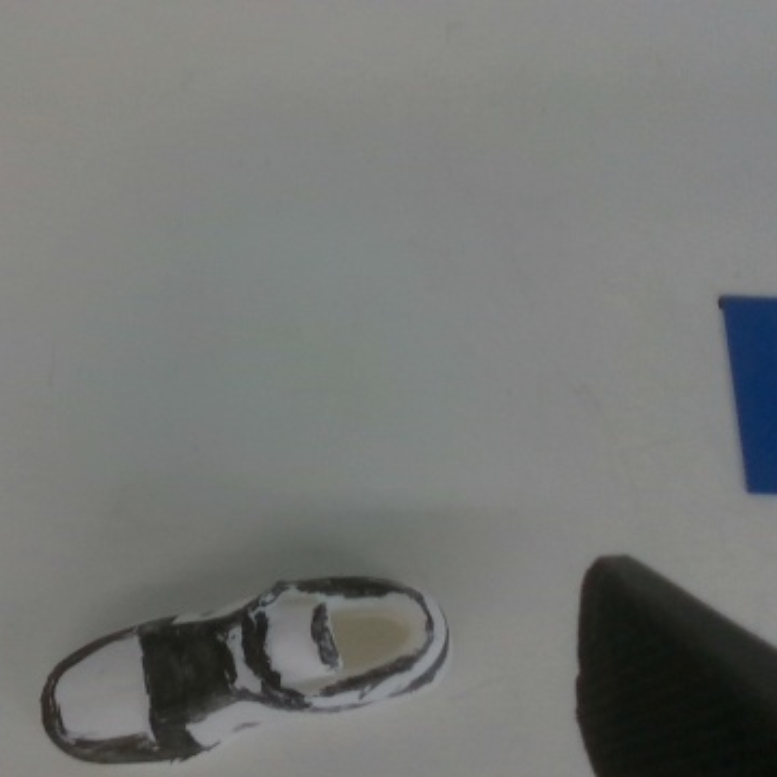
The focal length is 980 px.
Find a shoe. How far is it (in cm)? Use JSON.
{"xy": [333, 644], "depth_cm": 35.3}
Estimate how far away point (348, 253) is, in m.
0.504
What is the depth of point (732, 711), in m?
0.084
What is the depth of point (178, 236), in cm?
51.4
